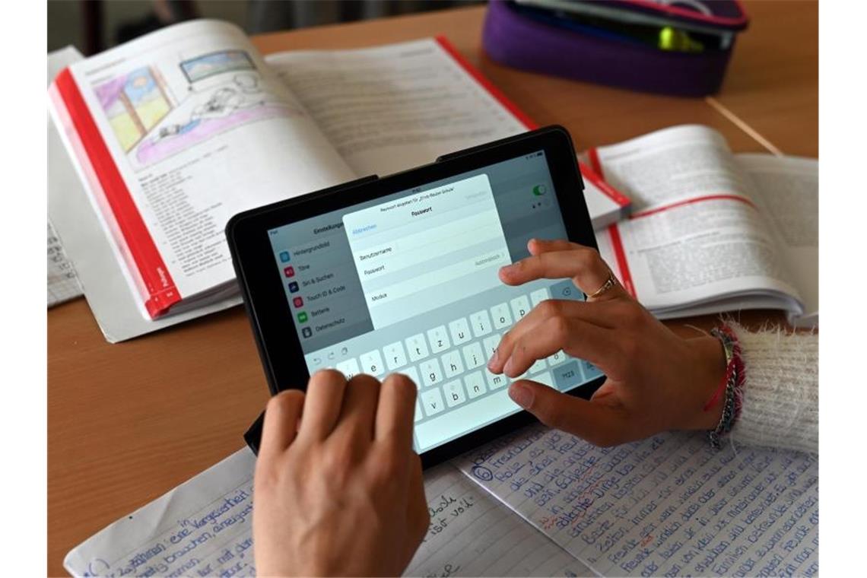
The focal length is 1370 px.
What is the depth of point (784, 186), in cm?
123.4
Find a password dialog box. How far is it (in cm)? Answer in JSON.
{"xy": [427, 249], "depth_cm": 90.9}
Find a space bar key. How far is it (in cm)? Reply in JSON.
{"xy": [465, 418], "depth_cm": 92.5}
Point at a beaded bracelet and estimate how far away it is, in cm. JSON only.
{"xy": [728, 385], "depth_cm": 96.1}
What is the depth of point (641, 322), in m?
0.92
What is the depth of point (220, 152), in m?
1.09
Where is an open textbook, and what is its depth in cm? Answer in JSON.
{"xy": [258, 138], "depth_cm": 110.2}
